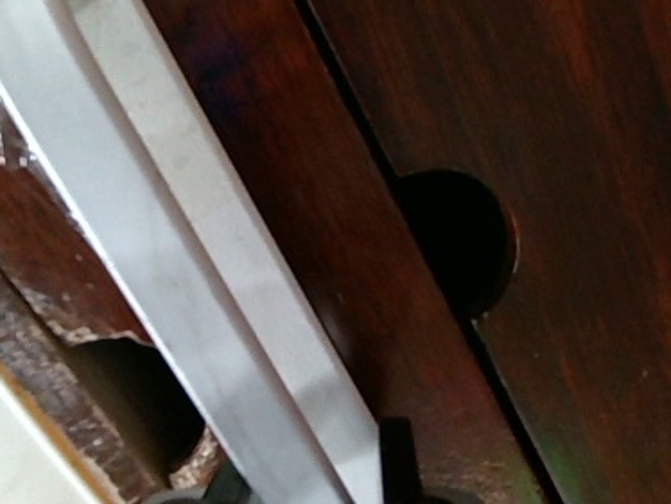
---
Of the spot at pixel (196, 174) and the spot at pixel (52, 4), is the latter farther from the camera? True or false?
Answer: false
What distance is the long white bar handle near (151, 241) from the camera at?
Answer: 11.9 cm
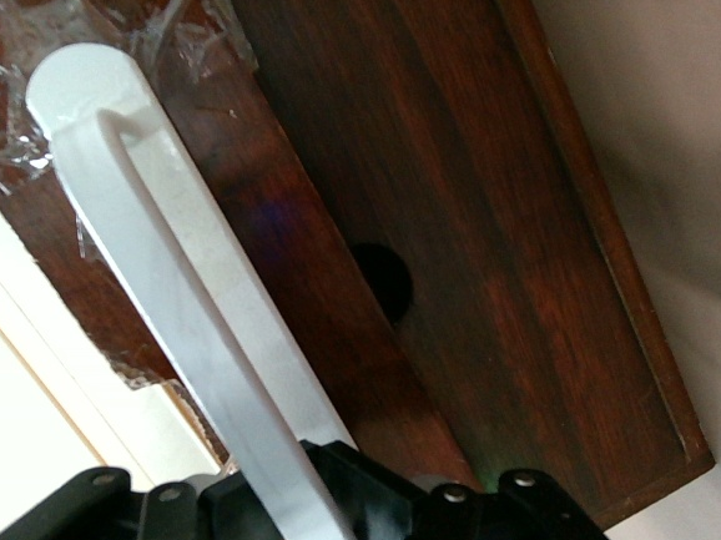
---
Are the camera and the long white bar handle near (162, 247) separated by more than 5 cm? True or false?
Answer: true
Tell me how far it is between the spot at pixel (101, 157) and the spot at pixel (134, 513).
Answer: 8.0 cm
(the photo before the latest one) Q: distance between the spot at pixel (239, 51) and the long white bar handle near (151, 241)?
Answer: 4.8 cm
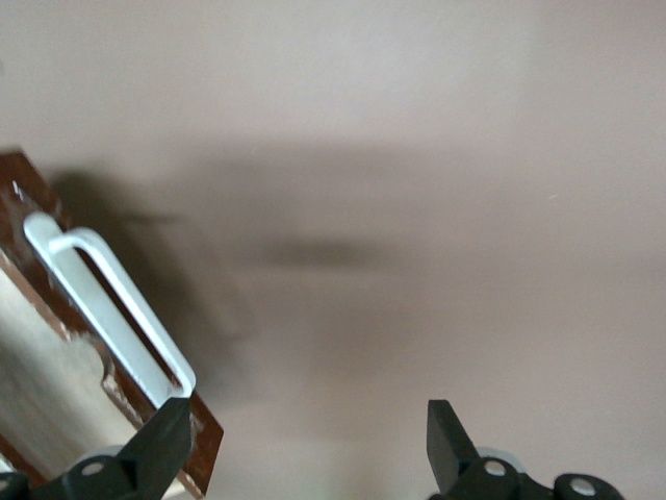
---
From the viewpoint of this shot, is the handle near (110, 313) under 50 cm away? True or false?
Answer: true
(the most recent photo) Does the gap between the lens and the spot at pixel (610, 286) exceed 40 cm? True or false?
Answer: true
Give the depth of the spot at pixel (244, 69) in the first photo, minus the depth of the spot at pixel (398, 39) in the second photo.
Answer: -5.0 cm
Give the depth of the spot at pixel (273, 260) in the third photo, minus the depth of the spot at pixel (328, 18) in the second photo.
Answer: 30.1 cm
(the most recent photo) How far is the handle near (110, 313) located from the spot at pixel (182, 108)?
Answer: 21.9 cm
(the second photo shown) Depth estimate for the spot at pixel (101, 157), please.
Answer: 10.1 cm
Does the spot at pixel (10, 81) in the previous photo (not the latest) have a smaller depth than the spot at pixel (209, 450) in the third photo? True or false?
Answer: true
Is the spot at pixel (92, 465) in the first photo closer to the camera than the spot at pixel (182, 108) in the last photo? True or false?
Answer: true
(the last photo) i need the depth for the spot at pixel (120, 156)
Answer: 44.0 cm
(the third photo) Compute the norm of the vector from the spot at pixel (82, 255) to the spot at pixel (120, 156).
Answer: 14.6 cm
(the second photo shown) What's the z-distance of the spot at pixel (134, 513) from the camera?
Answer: 10.9 cm
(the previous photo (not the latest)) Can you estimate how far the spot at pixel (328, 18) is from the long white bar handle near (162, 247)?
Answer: 12.9 cm
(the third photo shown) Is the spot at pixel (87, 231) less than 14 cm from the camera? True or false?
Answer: false
